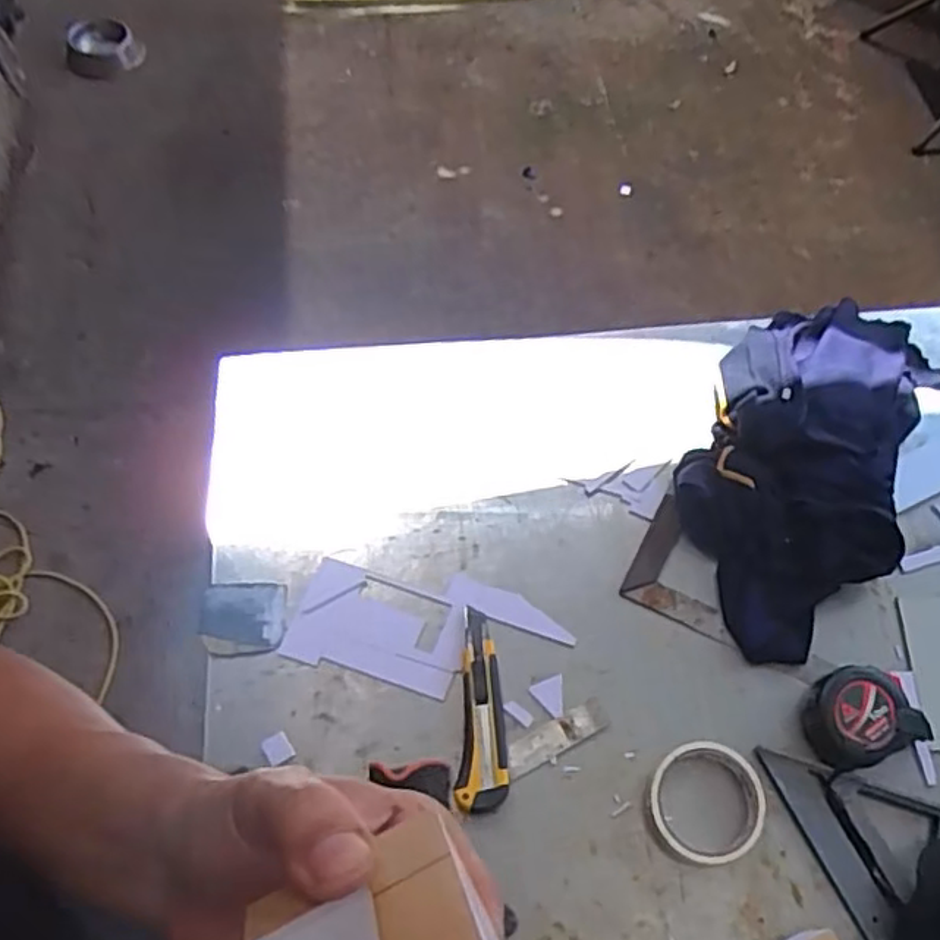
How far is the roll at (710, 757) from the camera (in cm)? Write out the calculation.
Edges: (706, 740), (706, 867)
Real span ≈ 10.0 cm
Span in pixels = 867 - 740 = 127 px
Focal length ≈ 820 px
Depth = focal length × real span / span in pixels = 820 × 10.0 / 127 = 64.6 cm
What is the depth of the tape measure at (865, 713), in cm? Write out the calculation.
Edges: (806, 741), (905, 694)
Real span ≈ 9.1 cm
Span in pixels = √((905 - 806)² + (741 - 694)²) = 110 px
Depth = focal length × real span / span in pixels = 820 × 9.1 / 110 = 67.8 cm
